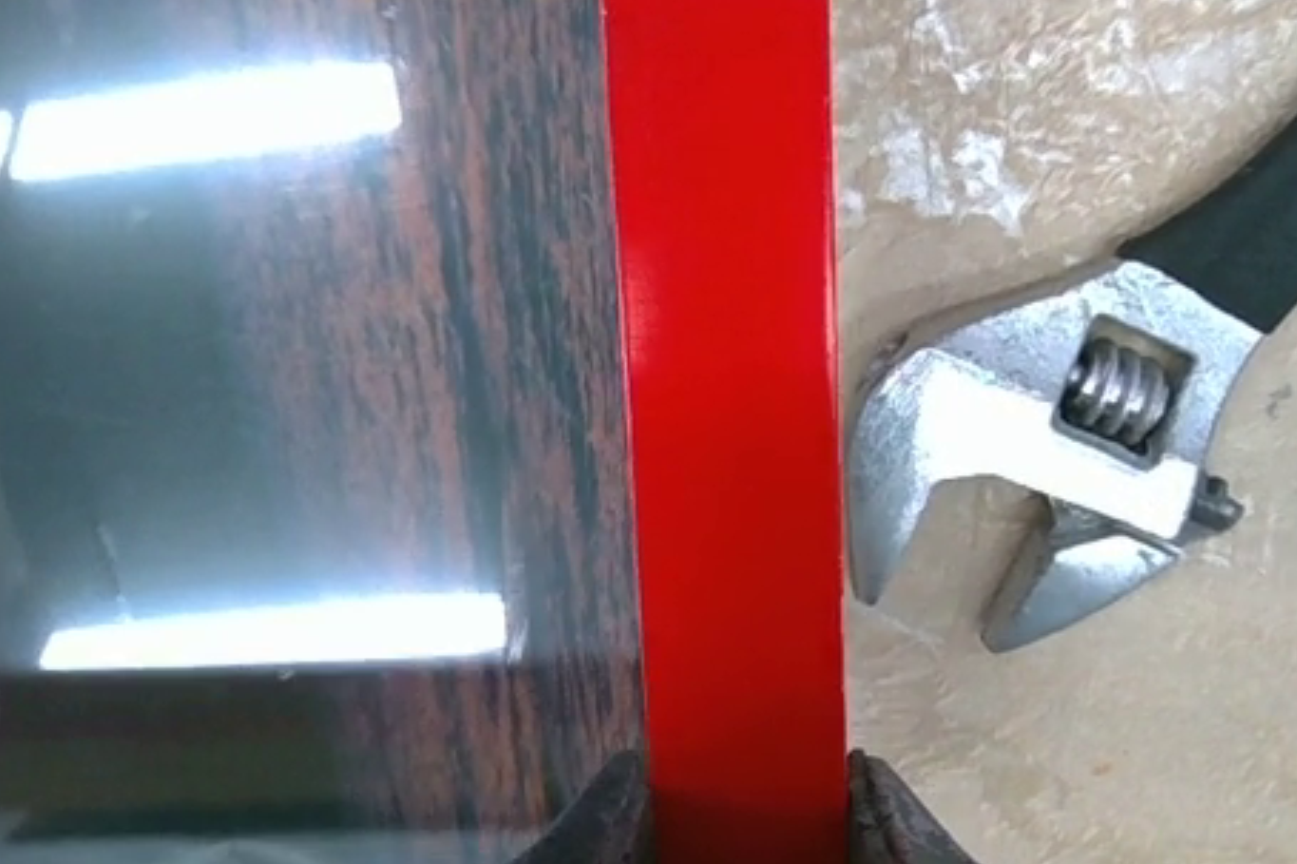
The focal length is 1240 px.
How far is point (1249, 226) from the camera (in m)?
0.163
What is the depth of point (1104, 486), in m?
0.170
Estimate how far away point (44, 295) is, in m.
0.166
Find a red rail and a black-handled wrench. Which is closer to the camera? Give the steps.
Red rail: pixel (719, 303), depth ≈ 11.4 cm
Black-handled wrench: pixel (1058, 457), depth ≈ 16.9 cm
Compare the depths: 11.4 < 16.9
Answer: red rail
